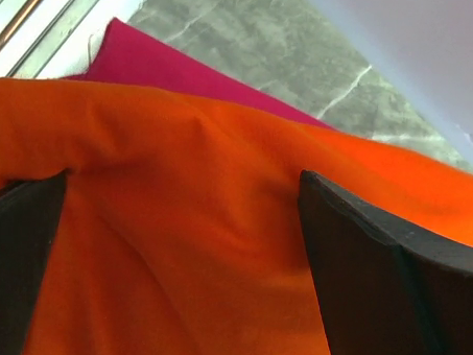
Operator: how far is the orange cloth at pixel x=178, y=277 away from the gripper tips
Answer in cm. A rough figure will do.
Robot: around 3cm
